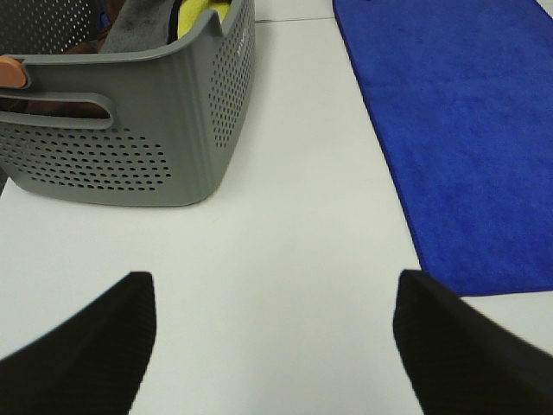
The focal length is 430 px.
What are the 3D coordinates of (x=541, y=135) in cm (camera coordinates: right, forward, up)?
(31.6, 51.1, 6.3)

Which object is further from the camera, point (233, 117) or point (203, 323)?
point (233, 117)

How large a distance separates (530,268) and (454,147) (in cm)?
16.1

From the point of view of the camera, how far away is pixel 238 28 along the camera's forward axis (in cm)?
45.1

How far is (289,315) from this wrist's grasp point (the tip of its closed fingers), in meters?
0.270

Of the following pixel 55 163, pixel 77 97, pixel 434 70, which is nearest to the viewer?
pixel 77 97

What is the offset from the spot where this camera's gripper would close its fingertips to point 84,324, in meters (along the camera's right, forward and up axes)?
(-0.038, -0.034, 0.004)

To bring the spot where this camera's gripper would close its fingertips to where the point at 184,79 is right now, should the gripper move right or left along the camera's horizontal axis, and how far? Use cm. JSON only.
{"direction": "left", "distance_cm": 7.1}

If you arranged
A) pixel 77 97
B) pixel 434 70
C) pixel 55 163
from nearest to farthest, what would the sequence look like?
pixel 77 97
pixel 55 163
pixel 434 70

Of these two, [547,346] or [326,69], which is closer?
[547,346]

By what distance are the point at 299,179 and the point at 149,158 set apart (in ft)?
0.550

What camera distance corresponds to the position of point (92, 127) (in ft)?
1.174

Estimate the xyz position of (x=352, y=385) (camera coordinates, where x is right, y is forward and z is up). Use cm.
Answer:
(6.2, 33.9, -15.5)

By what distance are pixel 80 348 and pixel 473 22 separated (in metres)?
0.746

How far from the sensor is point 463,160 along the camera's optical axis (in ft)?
1.603

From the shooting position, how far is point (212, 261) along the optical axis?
0.415 metres

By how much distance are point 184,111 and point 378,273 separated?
0.229 m

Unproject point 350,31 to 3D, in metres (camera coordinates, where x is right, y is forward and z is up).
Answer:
(0.118, 0.668, 0.245)

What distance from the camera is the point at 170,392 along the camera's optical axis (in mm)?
340

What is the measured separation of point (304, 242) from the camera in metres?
0.426

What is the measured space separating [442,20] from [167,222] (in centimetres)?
53.6

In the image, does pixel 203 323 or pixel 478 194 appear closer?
pixel 203 323

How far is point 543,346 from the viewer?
0.355 metres

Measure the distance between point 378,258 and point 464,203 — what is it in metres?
0.117

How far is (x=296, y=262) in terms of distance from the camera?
411 mm

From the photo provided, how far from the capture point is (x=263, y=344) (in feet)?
1.187

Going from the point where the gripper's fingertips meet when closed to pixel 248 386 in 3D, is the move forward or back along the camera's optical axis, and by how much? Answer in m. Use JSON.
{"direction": "forward", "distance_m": 0.221}
